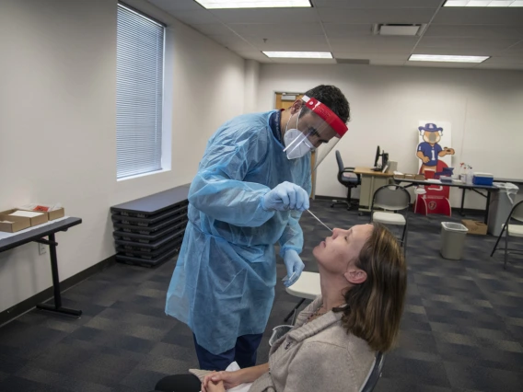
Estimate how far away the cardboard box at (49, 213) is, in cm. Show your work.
Endpoints: (30, 210), (63, 207)
True span ~ 22.6 cm
Span in pixels = sqrt((63 - 30)**2 + (210 - 207)**2) = 33 px
Focal length ~ 380 px
Distance = focal length * true span / span in pixels = 380 * 22.6 / 33 = 260.2 cm
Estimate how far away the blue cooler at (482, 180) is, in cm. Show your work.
Endpoints: (472, 178), (493, 180)
True span ~ 30.0 cm
Span in pixels = sqrt((493 - 472)**2 + (180 - 178)**2) = 21 px
Distance = focal length * true span / span in pixels = 380 * 30.0 / 21 = 542.9 cm
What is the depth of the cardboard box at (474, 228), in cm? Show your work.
Endpoints: (462, 222), (487, 226)
True span ~ 36.7 cm
Span in pixels = sqrt((487 - 462)**2 + (226 - 222)**2) = 25 px
Distance = focal length * true span / span in pixels = 380 * 36.7 / 25 = 557.8 cm
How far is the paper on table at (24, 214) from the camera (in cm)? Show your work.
Endpoints: (13, 212), (42, 215)
True span ~ 19.1 cm
Span in pixels = sqrt((42 - 13)**2 + (215 - 212)**2) = 29 px
Distance = focal length * true span / span in pixels = 380 * 19.1 / 29 = 250.3 cm
